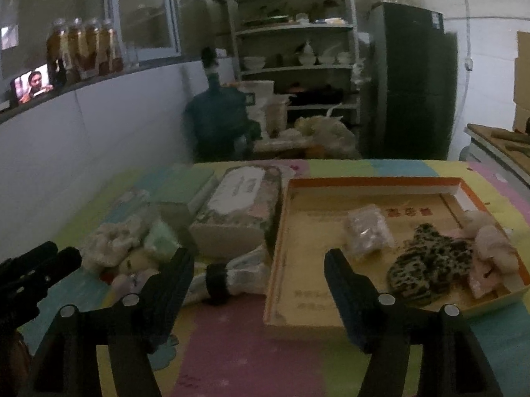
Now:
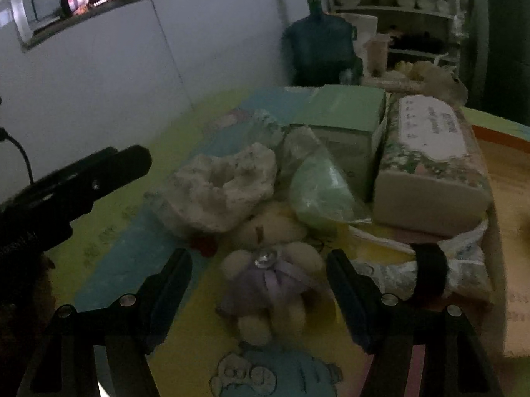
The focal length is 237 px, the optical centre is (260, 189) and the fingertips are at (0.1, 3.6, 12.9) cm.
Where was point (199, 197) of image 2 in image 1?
[100, 247]
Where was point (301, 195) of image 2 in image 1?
[147, 243]
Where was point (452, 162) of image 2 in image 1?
[233, 213]
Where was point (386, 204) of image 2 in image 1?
[201, 244]
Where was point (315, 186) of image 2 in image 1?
[153, 238]
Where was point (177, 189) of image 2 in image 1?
[90, 244]
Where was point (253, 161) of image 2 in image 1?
[127, 226]
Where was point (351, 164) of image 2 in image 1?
[182, 223]
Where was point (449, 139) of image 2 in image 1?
[241, 198]
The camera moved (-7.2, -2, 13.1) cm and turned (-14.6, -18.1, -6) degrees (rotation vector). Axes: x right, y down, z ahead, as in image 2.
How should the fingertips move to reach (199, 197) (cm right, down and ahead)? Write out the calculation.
In image 1: (100, 247)
Lens distortion: too large to triangulate
Depth by eye ≈ 16.3 cm
Right of the camera = (x − centre x) × depth ÷ focal length = (199 − 260) × 16.3 ÷ 237 = -4.2 cm
Down from the camera = (y − centre y) × depth ÷ focal length = (197 − 189) × 16.3 ÷ 237 = 0.6 cm
From the fingertips = (right, down, depth) − fingertips = (-4.2, 0.6, 16.3) − (0.1, 3.6, 12.9) = (-4.3, -3.0, 3.4) cm
Would the fingertips close on that exact spot? no
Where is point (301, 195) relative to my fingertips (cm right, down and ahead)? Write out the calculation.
In image 1: (147, 243)
Lens distortion: too large to triangulate
Depth by eye ≈ 14.1 cm
Right of the camera = (x − centre x) × depth ÷ focal length = (301 − 260) × 14.1 ÷ 237 = 2.4 cm
Down from the camera = (y − centre y) × depth ÷ focal length = (195 − 189) × 14.1 ÷ 237 = 0.4 cm
From the fingertips = (right, down, depth) − fingertips = (2.4, 0.4, 14.1) − (0.1, 3.6, 12.9) = (2.3, -3.2, 1.2) cm
Would the fingertips close on that exact spot? no
